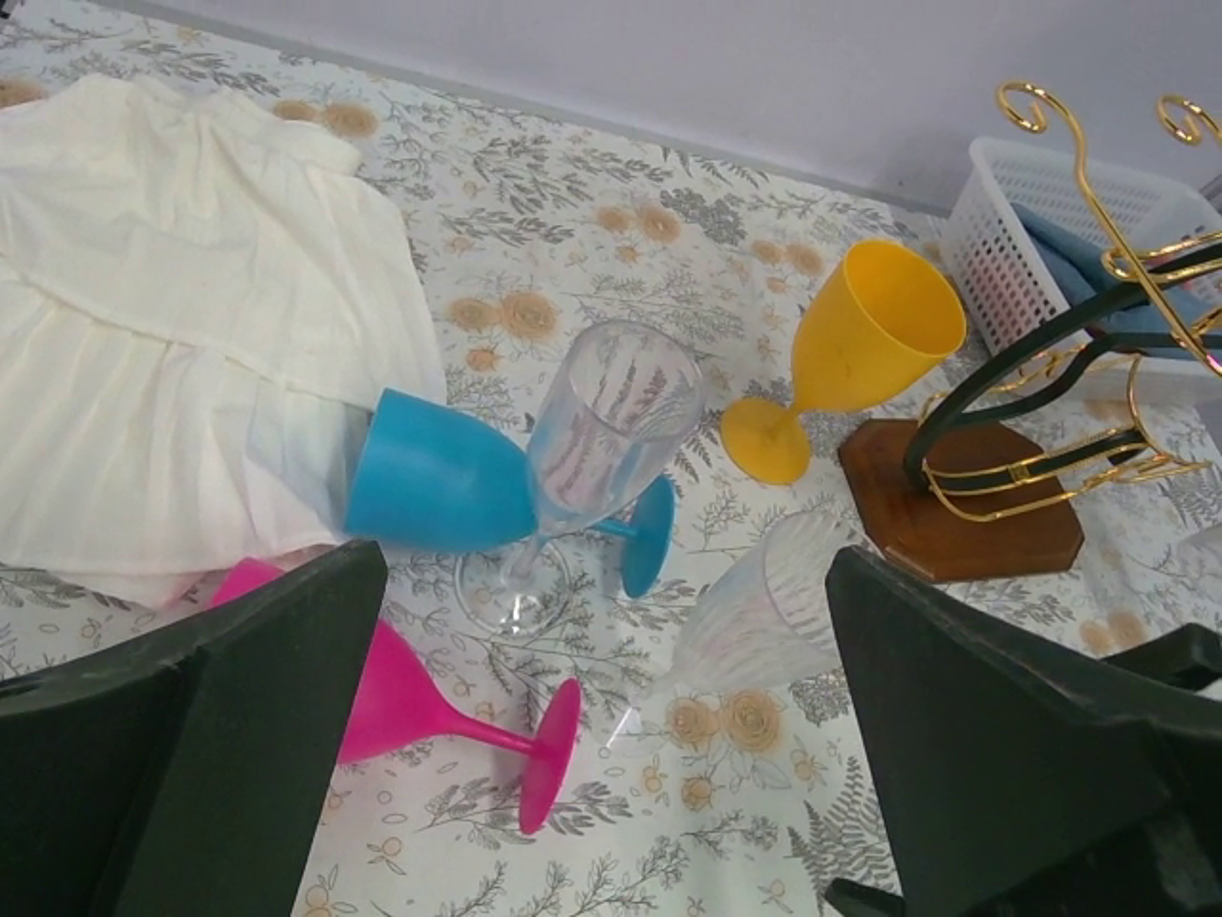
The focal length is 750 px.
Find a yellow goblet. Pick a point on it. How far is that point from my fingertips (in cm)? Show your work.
Where the fingertips would meet: pixel (596, 562), depth ≈ 14.9 cm
Yellow goblet: pixel (854, 358), depth ≈ 42.0 cm
Forward = object depth - fingertip depth = 42.0 - 14.9 = 27.1 cm
Right of the fingertips ≈ 13.9 cm
Down from the fingertips ≈ -8.1 cm
Straight-line distance = √(forward² + right² + down²) = √(27.1² + 13.9² + (-8.1)²) = 31.5 cm
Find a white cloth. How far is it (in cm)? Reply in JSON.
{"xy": [214, 310], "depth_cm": 40.1}
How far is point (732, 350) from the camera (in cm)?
59.1
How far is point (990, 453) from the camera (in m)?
0.618
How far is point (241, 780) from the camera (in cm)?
9.6
